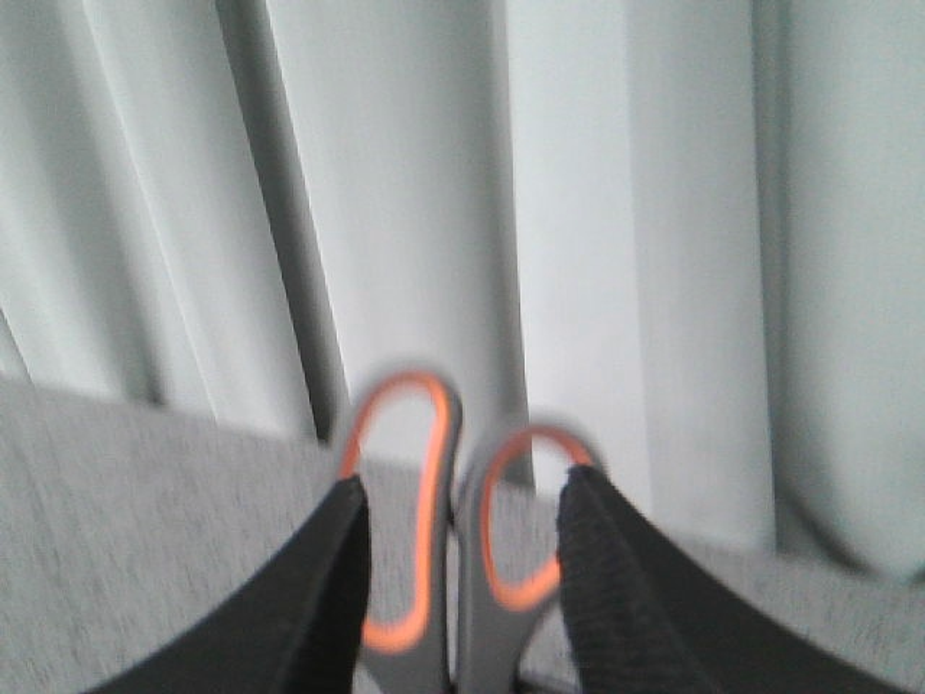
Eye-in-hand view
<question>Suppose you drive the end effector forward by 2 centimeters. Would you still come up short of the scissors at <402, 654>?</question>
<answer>yes</answer>
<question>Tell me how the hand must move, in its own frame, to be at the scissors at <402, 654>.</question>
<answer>1.6 centimeters left, 6.5 centimeters down, 3.8 centimeters forward</answer>
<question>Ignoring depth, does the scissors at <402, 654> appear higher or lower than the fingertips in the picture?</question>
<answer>lower</answer>
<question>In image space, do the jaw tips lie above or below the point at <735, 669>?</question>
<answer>above</answer>
